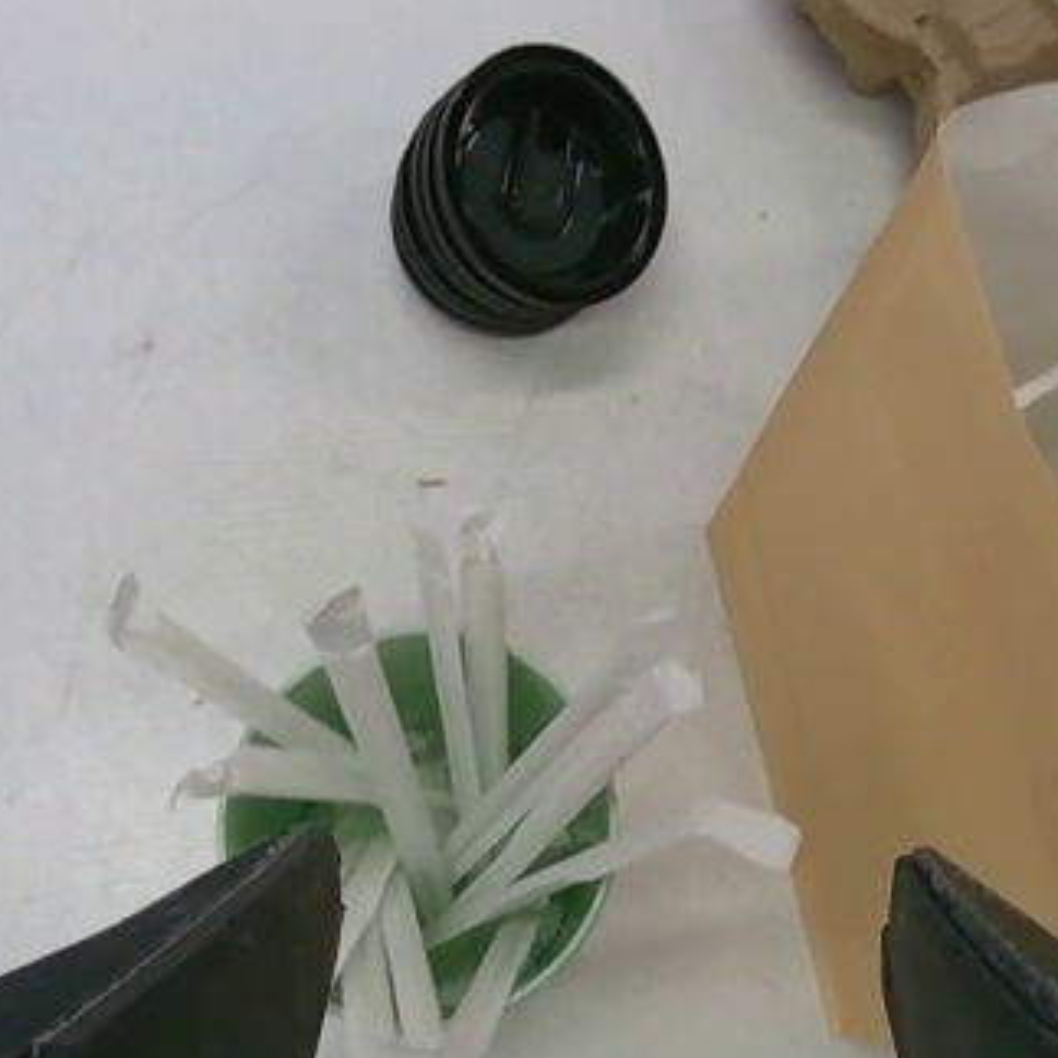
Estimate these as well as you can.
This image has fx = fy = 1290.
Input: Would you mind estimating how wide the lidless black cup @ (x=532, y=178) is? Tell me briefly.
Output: Measured across, the lidless black cup @ (x=532, y=178) comes to 10.5 cm.
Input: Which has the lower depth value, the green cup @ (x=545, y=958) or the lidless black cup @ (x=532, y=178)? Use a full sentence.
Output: Comparing how far the green cup @ (x=545, y=958) and the lidless black cup @ (x=532, y=178) are from the camera, the nearer is the green cup.
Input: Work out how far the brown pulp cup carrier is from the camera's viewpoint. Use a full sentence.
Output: The image puts the brown pulp cup carrier at a depth of 51.7 cm.
